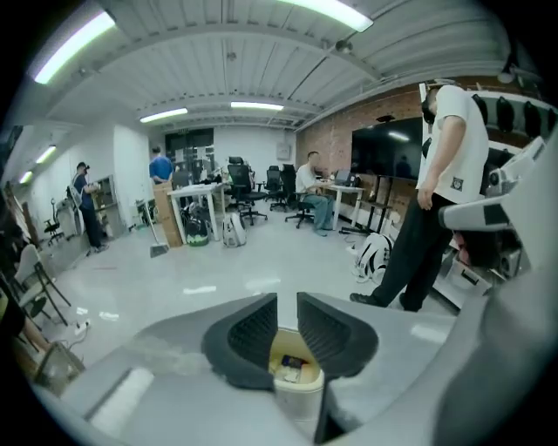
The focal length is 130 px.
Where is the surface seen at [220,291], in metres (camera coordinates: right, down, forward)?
(-0.541, 0.551, 1.009)

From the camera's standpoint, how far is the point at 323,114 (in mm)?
2583

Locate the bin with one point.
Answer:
[296,384]

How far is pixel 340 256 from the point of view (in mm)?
1527

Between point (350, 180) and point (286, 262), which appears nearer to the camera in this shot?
point (286, 262)

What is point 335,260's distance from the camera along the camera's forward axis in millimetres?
1461

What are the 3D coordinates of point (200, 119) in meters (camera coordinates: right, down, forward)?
(-2.576, -3.358, 3.018)

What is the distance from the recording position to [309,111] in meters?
2.82

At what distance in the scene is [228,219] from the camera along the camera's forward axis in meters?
1.58

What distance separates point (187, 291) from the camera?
0.95 m

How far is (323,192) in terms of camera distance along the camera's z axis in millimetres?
3237

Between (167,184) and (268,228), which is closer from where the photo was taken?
(167,184)

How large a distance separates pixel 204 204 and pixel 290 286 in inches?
101.43

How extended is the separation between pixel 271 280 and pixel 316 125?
4078mm

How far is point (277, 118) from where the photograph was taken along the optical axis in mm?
3283

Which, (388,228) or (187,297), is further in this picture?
(388,228)

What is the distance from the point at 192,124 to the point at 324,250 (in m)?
5.05

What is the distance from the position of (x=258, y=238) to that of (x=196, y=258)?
873mm
